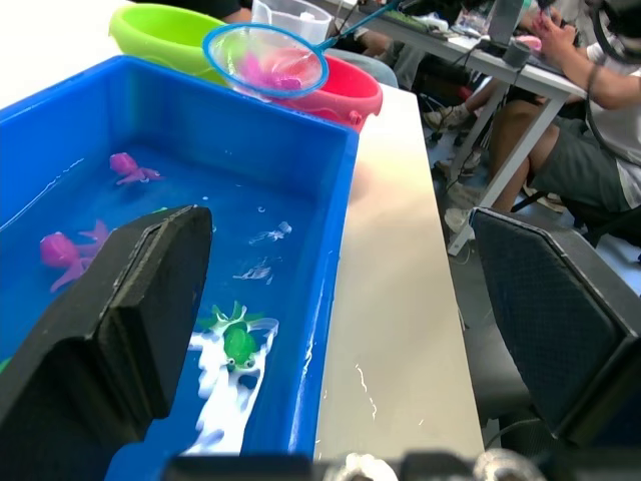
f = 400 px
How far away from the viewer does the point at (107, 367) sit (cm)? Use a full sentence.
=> Seen from the camera, the point at (107, 367) lies at a depth of 5.5 centimetres.
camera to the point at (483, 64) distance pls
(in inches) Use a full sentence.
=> From the viewpoint of this photo, the point at (483, 64) is 41.4 inches away.
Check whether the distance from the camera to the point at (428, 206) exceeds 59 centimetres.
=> no
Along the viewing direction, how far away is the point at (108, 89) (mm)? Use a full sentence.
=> The point at (108, 89) is at a depth of 269 millimetres.
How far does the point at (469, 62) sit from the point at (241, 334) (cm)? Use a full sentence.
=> Measured point to point, the point at (241, 334) and the point at (469, 62) are 110.3 centimetres apart.
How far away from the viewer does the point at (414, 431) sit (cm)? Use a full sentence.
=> The range from the camera to the point at (414, 431) is 21.0 centimetres.
